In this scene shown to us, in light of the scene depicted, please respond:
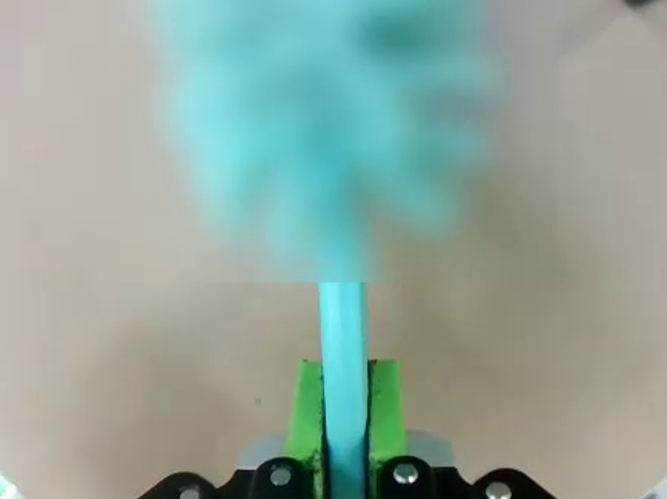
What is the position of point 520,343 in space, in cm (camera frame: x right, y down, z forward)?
(8.2, 4.1, 23.4)

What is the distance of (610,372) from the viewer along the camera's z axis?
233 mm

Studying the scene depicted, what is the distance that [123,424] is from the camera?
26.7cm

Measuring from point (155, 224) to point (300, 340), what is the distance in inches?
3.23

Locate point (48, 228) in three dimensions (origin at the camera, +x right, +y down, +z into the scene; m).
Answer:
(-0.137, -0.011, 0.244)

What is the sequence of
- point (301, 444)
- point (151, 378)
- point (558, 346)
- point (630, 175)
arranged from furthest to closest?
point (151, 378) > point (558, 346) > point (630, 175) > point (301, 444)

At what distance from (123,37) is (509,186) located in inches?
6.92

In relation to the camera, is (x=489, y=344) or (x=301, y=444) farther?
(x=489, y=344)

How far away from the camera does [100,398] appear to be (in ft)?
0.867

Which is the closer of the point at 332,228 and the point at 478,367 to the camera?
the point at 332,228

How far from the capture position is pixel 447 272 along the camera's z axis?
0.753 ft

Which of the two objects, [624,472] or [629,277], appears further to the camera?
[624,472]

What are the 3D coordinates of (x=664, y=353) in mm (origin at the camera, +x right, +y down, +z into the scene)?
(157, 49, 228)

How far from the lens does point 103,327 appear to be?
0.253 meters

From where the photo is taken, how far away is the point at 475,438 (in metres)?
0.248

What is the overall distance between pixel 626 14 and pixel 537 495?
195 mm

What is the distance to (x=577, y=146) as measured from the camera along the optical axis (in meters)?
0.211

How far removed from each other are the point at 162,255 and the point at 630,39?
22.4cm

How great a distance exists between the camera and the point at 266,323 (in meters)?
0.244

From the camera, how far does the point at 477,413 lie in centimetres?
24.4

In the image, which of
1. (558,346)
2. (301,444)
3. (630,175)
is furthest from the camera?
(558,346)

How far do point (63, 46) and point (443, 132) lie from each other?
0.568 ft

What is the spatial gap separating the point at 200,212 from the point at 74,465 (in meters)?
0.173
